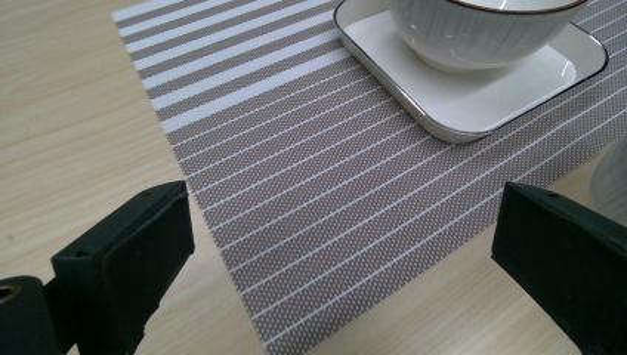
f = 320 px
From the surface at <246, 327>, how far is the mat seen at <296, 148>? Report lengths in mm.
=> Approximately 104 mm.
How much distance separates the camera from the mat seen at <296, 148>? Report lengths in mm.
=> Approximately 200 mm.
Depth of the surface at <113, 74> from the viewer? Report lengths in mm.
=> Approximately 234 mm.
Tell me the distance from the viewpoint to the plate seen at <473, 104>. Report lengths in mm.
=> Approximately 216 mm.
